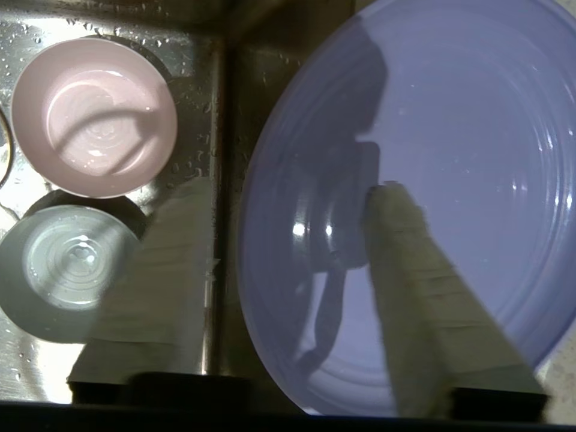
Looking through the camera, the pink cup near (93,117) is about 31.4 centimeters away.
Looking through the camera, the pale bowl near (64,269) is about 33.4 centimeters away.
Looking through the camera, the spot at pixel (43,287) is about 33.1 centimeters away.
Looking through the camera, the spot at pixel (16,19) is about 29.5 centimeters away.
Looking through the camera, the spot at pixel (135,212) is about 34.8 centimeters away.
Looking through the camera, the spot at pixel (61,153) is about 31.2 centimeters away.
